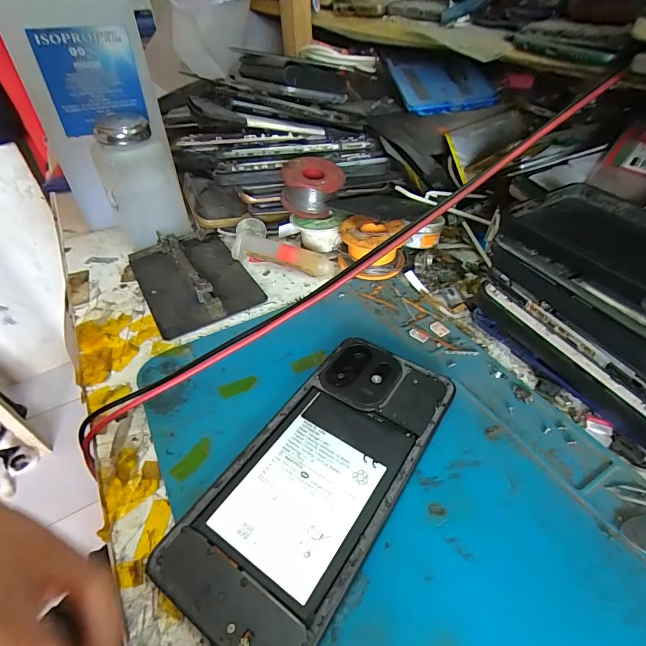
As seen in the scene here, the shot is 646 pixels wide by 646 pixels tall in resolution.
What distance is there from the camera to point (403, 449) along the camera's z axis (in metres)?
0.198

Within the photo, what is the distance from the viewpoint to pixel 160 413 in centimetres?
22.8

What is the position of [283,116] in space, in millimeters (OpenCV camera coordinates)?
(-37, -193, 371)

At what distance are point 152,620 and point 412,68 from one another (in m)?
0.449

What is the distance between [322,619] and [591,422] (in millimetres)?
168

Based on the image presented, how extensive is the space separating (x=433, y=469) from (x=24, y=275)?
1.497 metres

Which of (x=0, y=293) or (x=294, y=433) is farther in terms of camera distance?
(x=0, y=293)

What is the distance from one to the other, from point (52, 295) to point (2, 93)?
59.7cm

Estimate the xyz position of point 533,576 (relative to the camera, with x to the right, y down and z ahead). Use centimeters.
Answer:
(8.7, 10.4, 16.4)

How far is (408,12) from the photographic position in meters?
0.318

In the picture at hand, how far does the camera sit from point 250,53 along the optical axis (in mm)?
398

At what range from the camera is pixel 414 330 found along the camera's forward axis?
269 mm

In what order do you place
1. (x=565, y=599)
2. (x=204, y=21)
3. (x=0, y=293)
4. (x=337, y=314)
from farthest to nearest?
(x=0, y=293) > (x=204, y=21) > (x=337, y=314) > (x=565, y=599)

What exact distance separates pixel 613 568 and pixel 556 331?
10.7 cm

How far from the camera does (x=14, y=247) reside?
1217 mm

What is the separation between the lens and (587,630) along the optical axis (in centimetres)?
15.0

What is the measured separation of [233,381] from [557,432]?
0.598 ft

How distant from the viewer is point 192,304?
0.981ft

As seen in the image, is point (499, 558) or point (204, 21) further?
point (204, 21)

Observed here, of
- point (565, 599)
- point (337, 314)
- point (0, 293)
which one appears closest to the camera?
point (565, 599)

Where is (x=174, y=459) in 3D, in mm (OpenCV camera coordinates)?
(-77, 71, 206)

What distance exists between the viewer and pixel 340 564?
16.1 cm

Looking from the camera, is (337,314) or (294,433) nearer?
(294,433)
